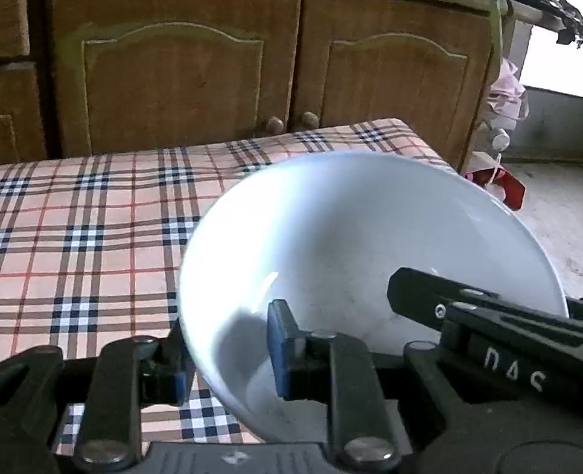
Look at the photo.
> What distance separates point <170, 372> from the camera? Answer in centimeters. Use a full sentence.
The depth of point <170, 372> is 10.2 centimeters.
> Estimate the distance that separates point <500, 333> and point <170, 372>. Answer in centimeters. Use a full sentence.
The distance separating point <500, 333> and point <170, 372> is roughly 7.9 centimeters.
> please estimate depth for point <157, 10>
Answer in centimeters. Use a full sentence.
Point <157, 10> sits 54.8 centimeters from the camera.
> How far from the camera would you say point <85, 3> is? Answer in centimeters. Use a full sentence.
The camera sees point <85, 3> at a depth of 51.1 centimeters.
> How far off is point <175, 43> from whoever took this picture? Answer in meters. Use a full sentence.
From where the picture was taken, point <175, 43> is about 0.584 meters away.
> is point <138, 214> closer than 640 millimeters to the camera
yep
